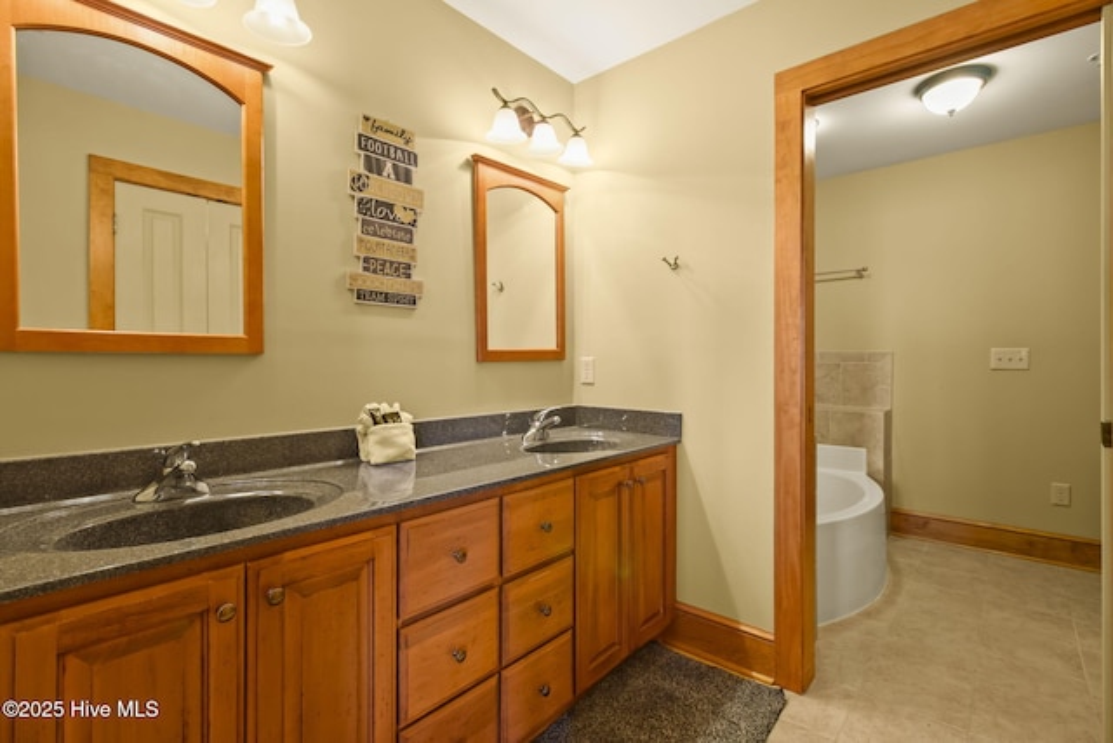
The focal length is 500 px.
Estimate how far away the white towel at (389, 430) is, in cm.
159.1
